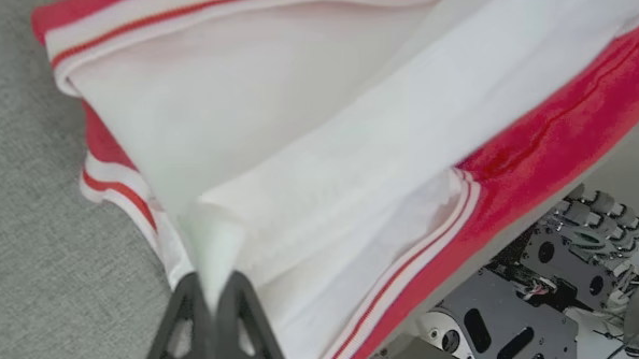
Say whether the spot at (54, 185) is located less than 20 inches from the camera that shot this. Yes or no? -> Yes
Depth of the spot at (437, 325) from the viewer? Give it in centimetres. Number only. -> 56.4
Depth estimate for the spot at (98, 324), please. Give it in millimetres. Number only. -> 174
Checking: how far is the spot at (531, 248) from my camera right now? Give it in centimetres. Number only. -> 58.6
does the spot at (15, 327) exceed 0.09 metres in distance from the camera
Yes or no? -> Yes
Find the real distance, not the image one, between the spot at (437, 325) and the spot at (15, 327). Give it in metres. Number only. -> 0.469
